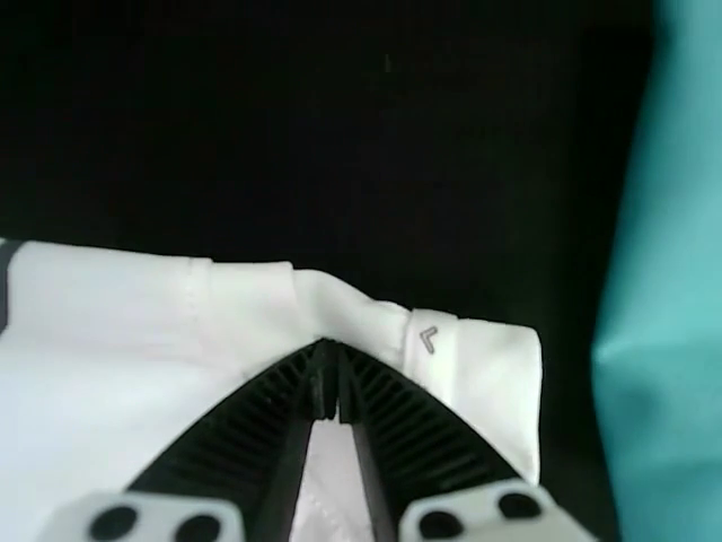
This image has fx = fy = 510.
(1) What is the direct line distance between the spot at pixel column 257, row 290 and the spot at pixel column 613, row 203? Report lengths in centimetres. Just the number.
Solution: 8.8
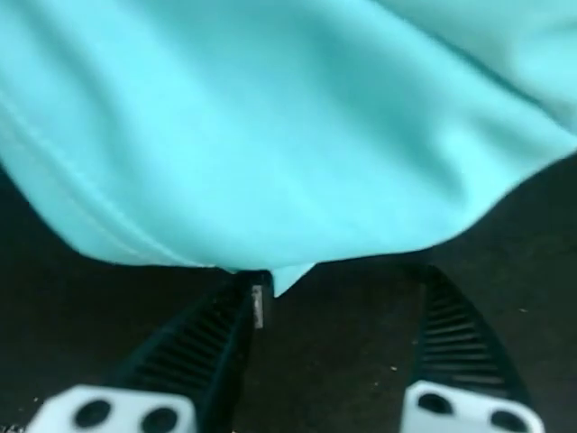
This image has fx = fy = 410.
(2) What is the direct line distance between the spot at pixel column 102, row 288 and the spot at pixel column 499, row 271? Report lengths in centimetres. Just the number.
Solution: 13.5
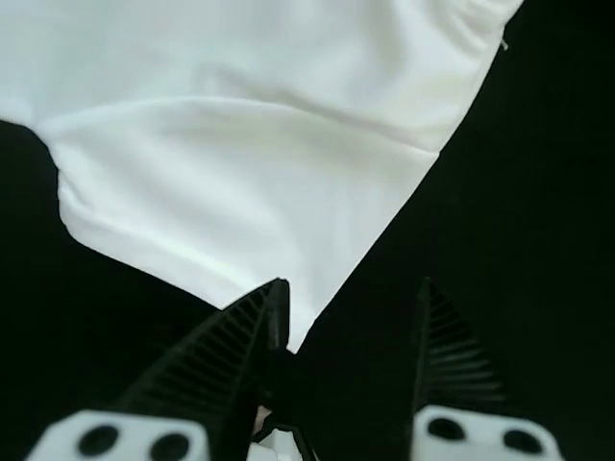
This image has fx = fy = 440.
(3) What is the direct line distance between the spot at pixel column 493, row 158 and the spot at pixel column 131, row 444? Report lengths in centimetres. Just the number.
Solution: 16.2
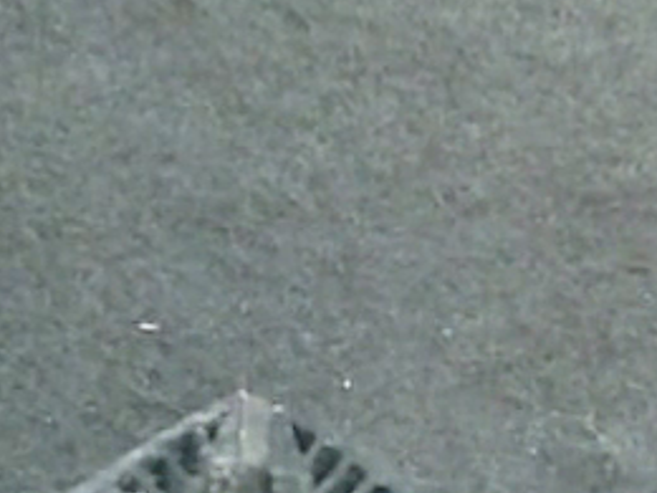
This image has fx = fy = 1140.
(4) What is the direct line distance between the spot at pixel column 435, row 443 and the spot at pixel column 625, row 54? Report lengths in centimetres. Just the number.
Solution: 5.7
